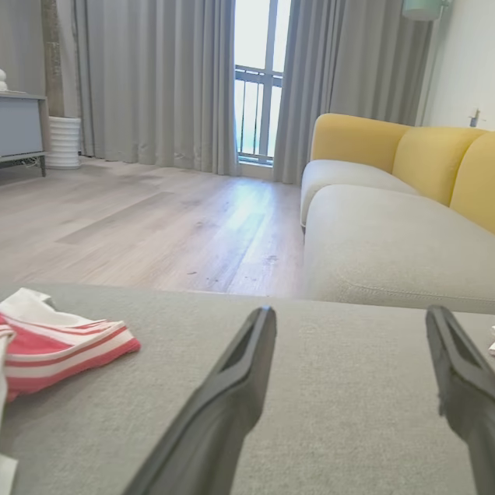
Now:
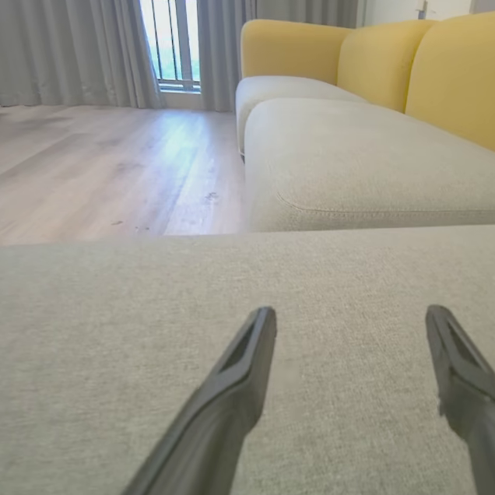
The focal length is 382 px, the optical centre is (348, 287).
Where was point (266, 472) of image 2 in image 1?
[324, 436]
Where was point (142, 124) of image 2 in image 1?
[219, 189]
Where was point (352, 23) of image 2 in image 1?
[411, 120]
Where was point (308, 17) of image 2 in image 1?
[374, 111]
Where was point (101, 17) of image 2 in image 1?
[201, 99]
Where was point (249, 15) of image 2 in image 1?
[324, 106]
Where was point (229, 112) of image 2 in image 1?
[294, 185]
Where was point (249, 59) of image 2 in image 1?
[319, 145]
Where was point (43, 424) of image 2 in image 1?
hidden
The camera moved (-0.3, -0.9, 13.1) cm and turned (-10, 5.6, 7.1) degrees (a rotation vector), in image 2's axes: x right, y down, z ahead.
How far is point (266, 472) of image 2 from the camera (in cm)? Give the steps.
Same point in image 1: (324, 436)
Lens distortion: small
Without the rotation = (324, 436) rotated by (10, -5.6, -7.1) degrees = (302, 368)
Shift in y = 368 − 472 = -104 px
Pixels from centre = 368 − 287 = 81 px
Depth = (focal length × move down − pixels from centre × move ahead) / shift = (382 × (-0.9) − 81 × 13.1) / (-104) = (-343.8 − 1061.1) / (-104) = -1404.9 / (-104) = 13.5 cm
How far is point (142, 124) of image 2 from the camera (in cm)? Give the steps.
Same point in image 1: (219, 189)
Lens distortion: small
Without the rotation = (219, 189) rotated by (10, -5.6, -7.1) degrees = (149, 129)
Shift in x = 149 − 142 = 7 px, too small to triangulate
Depth by eye ≈ 250.8 cm
